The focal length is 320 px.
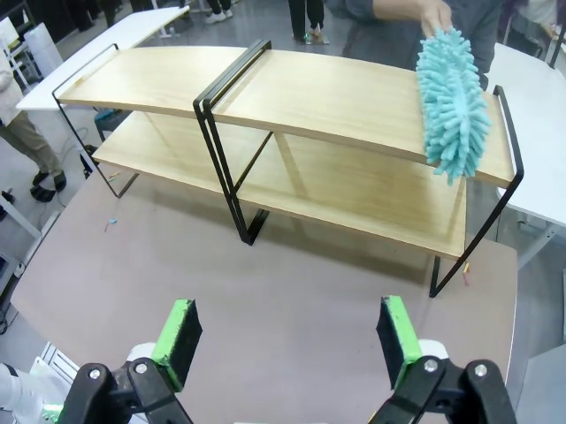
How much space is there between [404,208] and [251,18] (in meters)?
4.124

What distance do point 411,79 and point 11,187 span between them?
10.735 feet

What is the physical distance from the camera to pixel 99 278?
65.9cm

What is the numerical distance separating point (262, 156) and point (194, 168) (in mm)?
135

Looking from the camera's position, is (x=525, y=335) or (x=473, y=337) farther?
(x=525, y=335)

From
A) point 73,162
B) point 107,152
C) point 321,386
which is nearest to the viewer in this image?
point 321,386

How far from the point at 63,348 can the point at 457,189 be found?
0.885 m

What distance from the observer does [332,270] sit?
24.68 inches

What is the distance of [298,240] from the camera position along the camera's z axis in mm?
674

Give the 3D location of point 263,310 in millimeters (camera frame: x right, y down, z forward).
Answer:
(-38, 177, 593)

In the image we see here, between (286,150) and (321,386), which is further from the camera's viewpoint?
(286,150)

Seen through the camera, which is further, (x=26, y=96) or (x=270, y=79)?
(x=26, y=96)

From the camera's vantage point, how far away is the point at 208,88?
1.351ft

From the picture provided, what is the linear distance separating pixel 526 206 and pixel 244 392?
783 mm

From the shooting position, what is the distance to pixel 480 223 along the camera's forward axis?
57.47 inches

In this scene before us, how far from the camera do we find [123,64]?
1.812 ft

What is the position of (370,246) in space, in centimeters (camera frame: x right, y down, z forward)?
(17.9, 6.1, 64.7)

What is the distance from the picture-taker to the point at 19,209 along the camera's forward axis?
2.026m

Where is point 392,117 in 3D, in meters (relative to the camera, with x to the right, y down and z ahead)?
(0.134, -0.124, 0.368)

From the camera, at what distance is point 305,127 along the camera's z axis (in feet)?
1.206

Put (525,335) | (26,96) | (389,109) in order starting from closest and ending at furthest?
(389,109)
(525,335)
(26,96)

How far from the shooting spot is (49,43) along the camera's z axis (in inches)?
129.90

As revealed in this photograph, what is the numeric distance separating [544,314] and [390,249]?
131.9 centimetres
